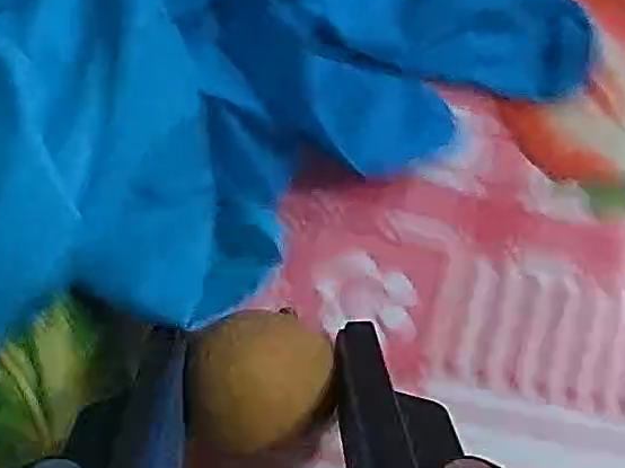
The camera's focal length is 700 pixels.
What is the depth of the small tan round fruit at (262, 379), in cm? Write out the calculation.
True size ≈ 2.3 cm
Edge pixels: (260, 310), (265, 451)
Apparent size = √((265 - 260)² + (451 - 310)²) = 141 px
Depth = focal length · true size / apparent size = 700 · 2.3 / 141 = 11.4 cm
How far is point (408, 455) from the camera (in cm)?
8.5
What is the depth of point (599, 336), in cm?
13.2
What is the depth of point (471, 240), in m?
0.140
